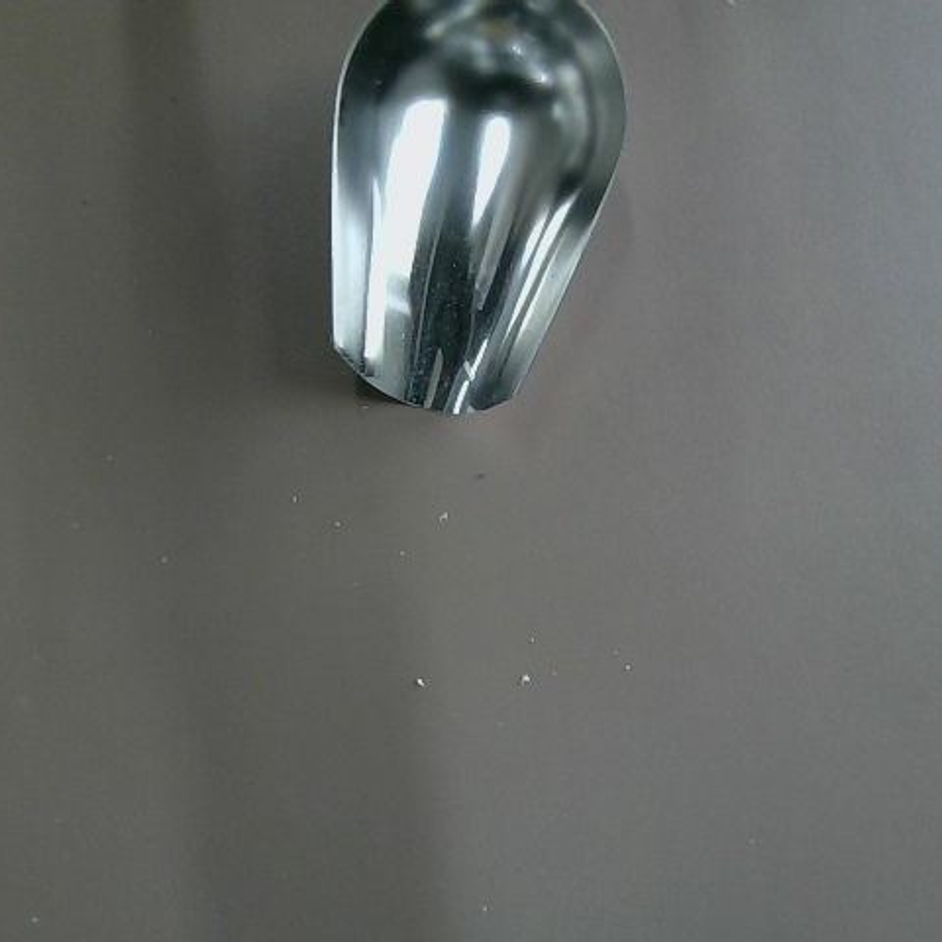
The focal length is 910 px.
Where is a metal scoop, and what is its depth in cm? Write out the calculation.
Location: (479, 122)
Edges: (334, 202), (597, 209)
Apparent size = √((597 - 334)² + (209 - 202)²) = 263 px
Actual size ≈ 8.9 cm
Distance = focal length × actual size / apparent size = 910 × 8.9 / 263 = 30.8 cm
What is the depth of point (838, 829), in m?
0.333
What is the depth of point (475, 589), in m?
0.337
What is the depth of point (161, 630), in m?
0.339
